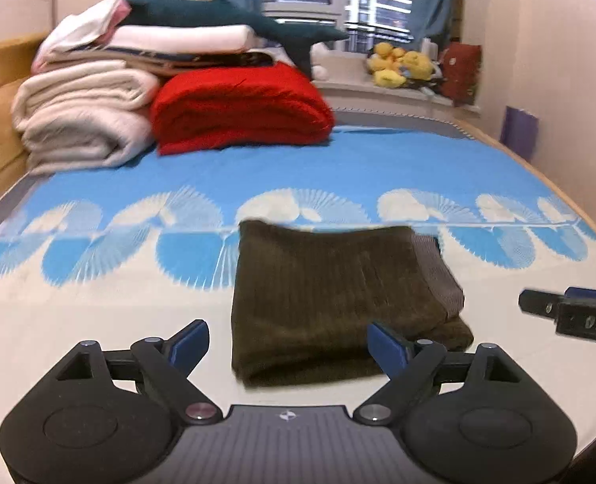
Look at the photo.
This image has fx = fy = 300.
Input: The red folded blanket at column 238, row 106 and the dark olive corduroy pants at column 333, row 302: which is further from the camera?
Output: the red folded blanket
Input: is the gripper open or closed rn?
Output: It's open, with a wide gap between the blue-padded fingers.
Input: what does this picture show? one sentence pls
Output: A wrist or gripper camera view of a folded dark brownish garment on a bed, with piled bedding and a window behind it.
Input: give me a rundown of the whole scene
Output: A folded dark olive-brown garment lies on a bed with a blue and white patterned cover, with black gripper hardware with blue pads in the foreground. Folded bedding, including a red piece and some cream ones, is stacked at the back left. Yellow plush toys sit on the windowsill behind, and part of another black device shows at the right edge.
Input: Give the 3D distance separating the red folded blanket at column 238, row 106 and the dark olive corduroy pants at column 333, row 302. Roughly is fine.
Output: roughly 672 millimetres
